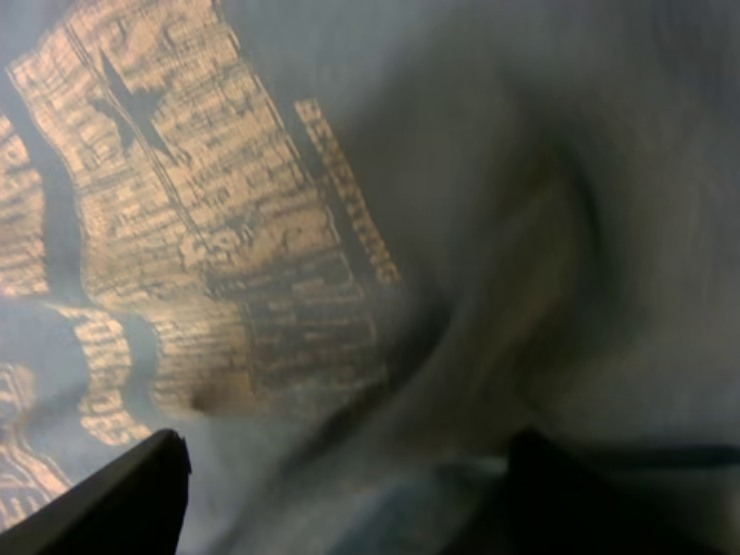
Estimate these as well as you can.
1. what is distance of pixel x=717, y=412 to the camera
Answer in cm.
About 9.0cm from the camera.
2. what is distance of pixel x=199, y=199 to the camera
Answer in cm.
About 9.7cm from the camera.
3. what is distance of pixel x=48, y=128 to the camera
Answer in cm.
About 9.9cm from the camera.
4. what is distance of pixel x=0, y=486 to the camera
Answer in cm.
About 12.4cm from the camera.
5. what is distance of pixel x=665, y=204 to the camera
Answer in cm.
About 8.4cm from the camera.
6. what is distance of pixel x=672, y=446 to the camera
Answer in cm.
About 9.0cm from the camera.
